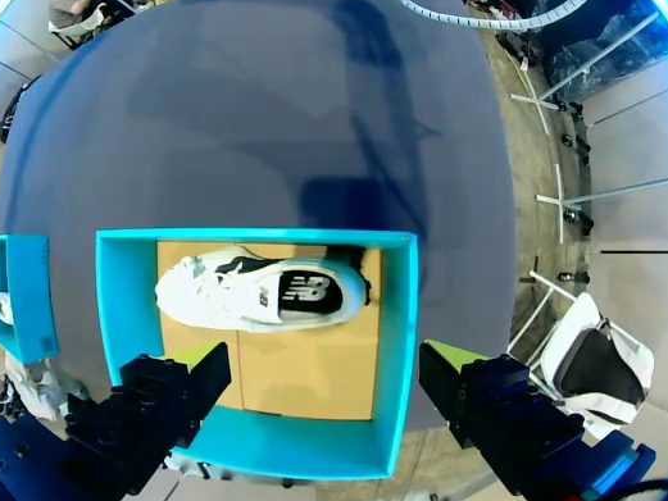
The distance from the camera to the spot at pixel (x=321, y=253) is 38.1 centimeters.
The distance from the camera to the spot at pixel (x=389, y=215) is 38.4 centimeters.
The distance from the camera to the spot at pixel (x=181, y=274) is 30.5 centimeters.
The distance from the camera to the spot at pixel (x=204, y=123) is 38.2 centimeters.
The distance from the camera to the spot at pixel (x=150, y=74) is 38.0 centimeters.
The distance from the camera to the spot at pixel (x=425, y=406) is 38.3 centimeters.
